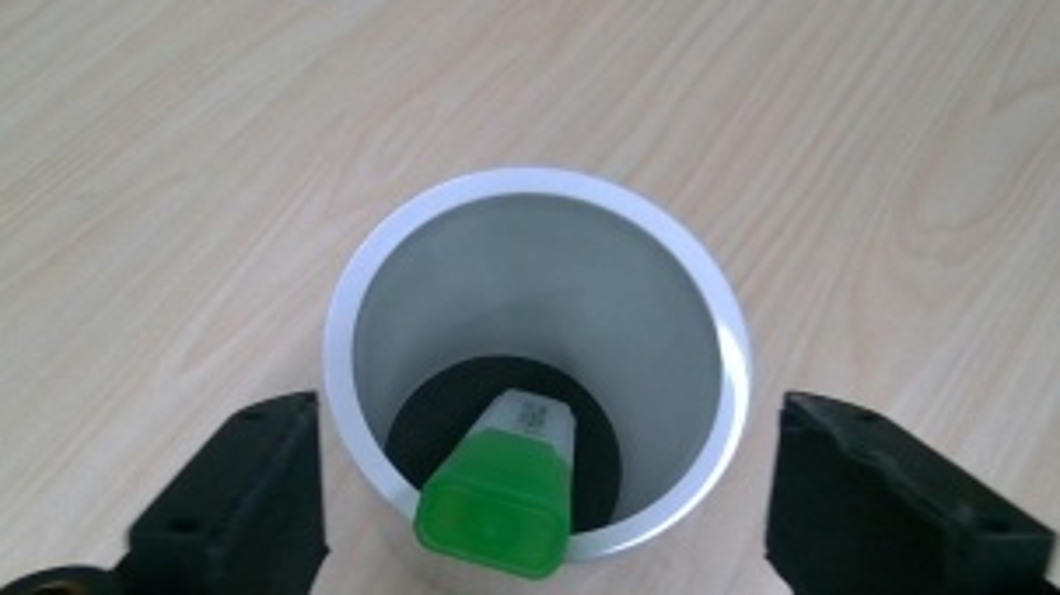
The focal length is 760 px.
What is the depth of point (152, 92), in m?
0.285
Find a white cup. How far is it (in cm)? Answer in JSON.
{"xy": [530, 264], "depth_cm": 19.1}
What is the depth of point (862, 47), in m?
0.309
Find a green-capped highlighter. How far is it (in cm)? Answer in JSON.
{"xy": [495, 498], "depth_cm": 11.9}
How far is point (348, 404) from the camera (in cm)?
14.6
